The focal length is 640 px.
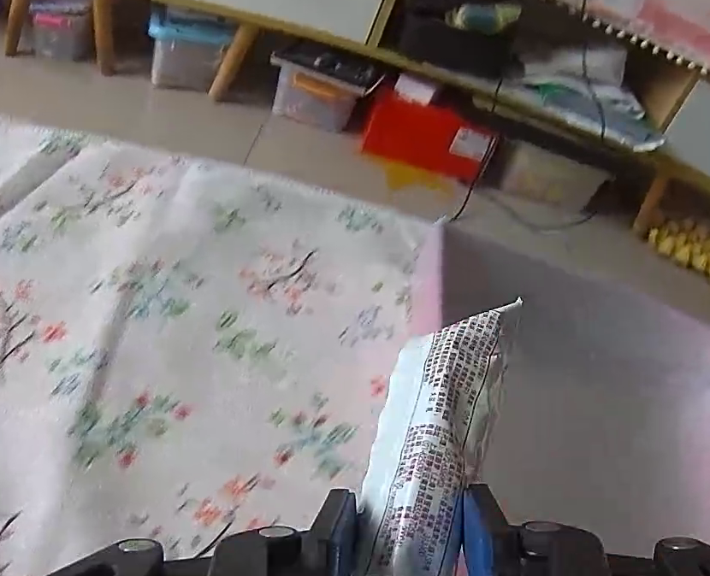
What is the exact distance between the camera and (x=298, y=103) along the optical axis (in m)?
1.11

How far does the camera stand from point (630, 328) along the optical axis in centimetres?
38.3

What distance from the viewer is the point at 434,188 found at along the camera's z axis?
1.11 meters

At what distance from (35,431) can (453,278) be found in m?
0.24

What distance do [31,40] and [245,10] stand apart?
0.45 meters

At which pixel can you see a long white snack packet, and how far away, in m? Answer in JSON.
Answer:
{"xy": [439, 449], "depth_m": 0.140}

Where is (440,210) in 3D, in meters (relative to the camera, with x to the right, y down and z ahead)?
(0.141, -0.131, 1.059)

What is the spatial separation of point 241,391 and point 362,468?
0.209ft

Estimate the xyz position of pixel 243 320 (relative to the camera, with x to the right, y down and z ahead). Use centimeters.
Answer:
(-5.5, 1.5, 31.1)

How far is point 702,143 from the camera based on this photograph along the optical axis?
1.03m

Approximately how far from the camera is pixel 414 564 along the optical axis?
12.5cm

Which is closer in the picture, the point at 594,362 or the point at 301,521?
the point at 301,521

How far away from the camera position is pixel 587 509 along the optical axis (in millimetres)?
290

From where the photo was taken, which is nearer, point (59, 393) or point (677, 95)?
point (59, 393)

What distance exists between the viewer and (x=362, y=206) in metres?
0.41

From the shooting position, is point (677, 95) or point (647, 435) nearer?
point (647, 435)

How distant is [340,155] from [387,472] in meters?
1.00

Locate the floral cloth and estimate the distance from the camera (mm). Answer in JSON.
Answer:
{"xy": [54, 355], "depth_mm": 261}

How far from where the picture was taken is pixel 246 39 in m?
1.04
